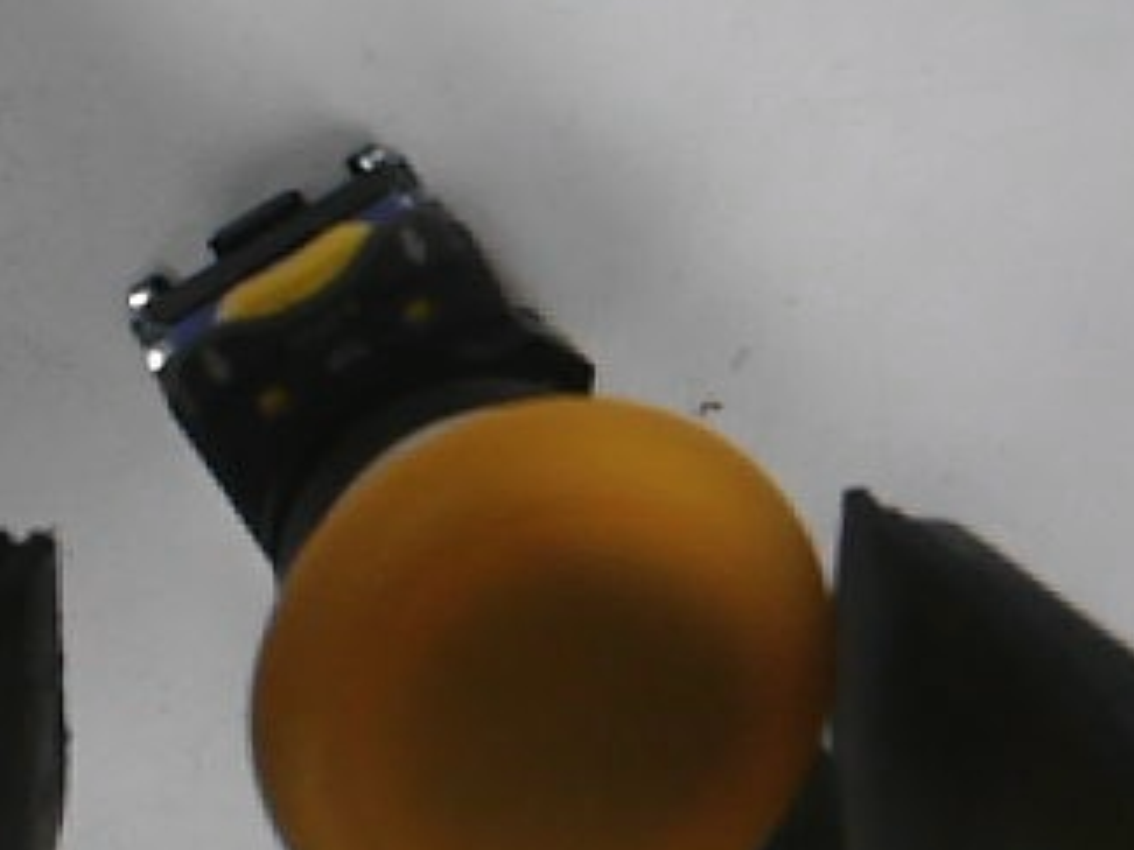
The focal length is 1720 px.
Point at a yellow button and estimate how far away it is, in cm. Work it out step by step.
Pixel: (540, 697)
Edge pixels: (257, 682), (831, 682)
Apparent span = 831 - 257 = 574 px
True span ≈ 3.8 cm
Depth = focal length × true span / apparent span = 1720 × 3.8 / 574 = 11.4 cm
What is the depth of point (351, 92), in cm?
17.4
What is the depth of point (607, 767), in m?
0.109
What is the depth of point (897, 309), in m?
0.199
